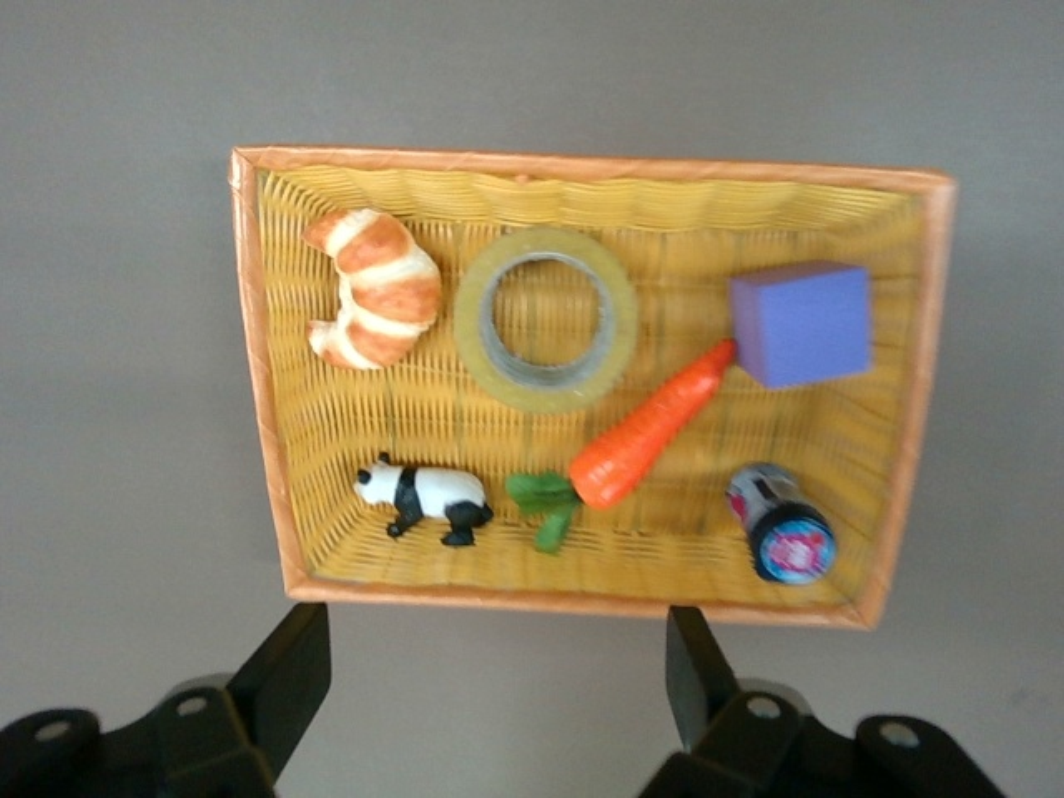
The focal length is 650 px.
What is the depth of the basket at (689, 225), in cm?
38.4
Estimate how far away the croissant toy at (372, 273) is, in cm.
39.1
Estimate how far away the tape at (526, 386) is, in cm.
38.4
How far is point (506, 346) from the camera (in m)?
0.437
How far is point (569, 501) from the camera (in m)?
0.446
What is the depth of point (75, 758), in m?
0.098
